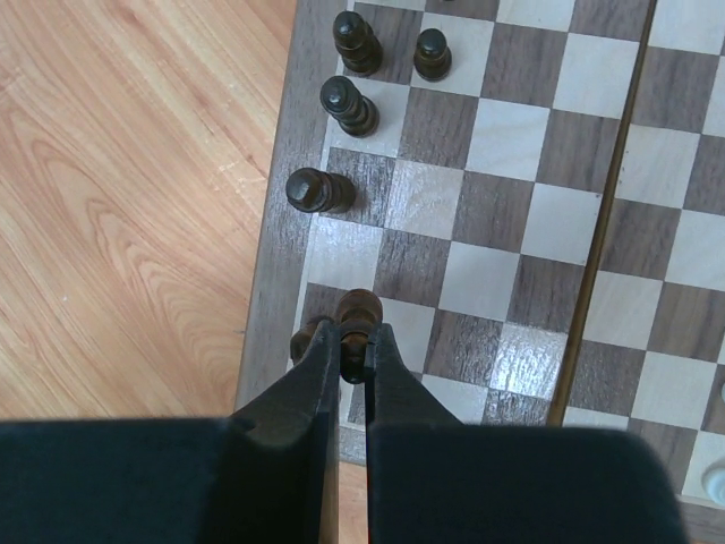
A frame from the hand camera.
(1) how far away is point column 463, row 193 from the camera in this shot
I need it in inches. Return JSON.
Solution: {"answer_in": 8.2}
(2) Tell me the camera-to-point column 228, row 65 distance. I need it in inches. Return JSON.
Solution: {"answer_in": 9.5}
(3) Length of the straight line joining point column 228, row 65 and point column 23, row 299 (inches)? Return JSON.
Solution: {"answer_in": 6.8}
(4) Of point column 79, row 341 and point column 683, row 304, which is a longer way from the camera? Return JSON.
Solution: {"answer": "point column 79, row 341"}
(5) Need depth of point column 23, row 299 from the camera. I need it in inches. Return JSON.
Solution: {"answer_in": 10.9}
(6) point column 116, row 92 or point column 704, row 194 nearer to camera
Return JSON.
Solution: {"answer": "point column 704, row 194"}
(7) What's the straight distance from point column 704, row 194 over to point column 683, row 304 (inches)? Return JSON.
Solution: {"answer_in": 1.8}
